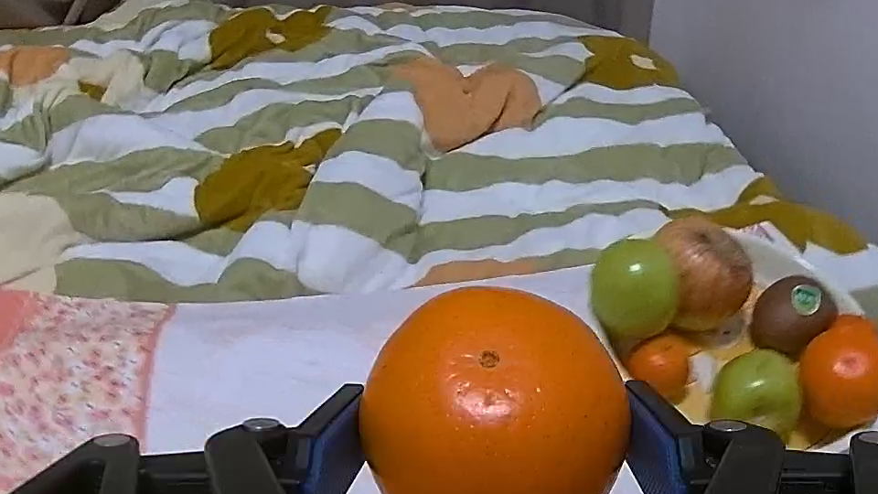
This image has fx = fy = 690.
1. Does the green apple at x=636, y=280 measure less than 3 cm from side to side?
no
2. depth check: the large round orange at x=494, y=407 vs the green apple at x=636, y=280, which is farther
the green apple
